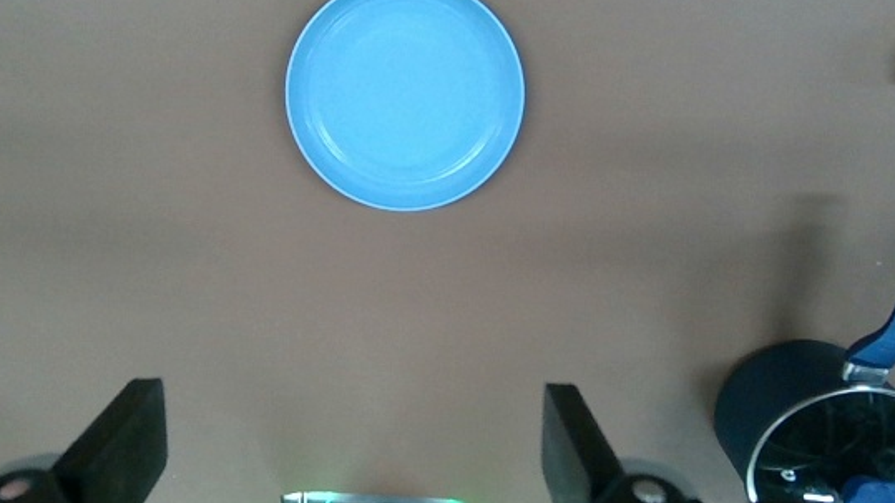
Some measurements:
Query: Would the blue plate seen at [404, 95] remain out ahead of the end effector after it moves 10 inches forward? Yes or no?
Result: yes
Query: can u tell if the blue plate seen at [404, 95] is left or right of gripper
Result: right
